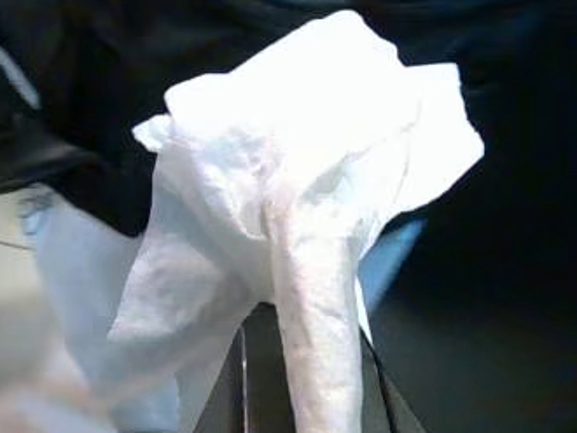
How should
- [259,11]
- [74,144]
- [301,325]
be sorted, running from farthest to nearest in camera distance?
[74,144] → [259,11] → [301,325]

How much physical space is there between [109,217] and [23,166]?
0.247 feet

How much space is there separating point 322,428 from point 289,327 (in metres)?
0.011

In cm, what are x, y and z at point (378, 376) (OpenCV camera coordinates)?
(1.0, 1.7, 7.8)

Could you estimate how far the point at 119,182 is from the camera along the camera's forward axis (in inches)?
17.92

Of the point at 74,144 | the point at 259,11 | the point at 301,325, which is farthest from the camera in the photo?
the point at 74,144

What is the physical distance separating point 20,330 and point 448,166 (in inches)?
33.71

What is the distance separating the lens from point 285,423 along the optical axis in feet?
0.250

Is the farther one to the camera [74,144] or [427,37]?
[74,144]

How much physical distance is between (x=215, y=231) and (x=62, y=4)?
1.227 feet

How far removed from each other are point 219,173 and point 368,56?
0.111 ft

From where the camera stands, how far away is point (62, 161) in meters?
0.437

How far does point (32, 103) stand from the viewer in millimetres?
544

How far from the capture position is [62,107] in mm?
471

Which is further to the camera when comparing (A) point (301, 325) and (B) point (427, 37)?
(B) point (427, 37)

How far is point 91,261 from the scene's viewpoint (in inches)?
23.83

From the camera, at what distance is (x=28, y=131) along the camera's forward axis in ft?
1.680

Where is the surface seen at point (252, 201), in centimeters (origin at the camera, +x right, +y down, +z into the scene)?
(-0.5, -0.2, 10.2)

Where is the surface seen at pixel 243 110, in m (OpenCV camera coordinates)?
(-0.007, -0.016, 0.109)

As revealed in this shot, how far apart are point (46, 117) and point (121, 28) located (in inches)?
5.25

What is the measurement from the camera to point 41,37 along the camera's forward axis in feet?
1.557

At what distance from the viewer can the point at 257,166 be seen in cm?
10.3
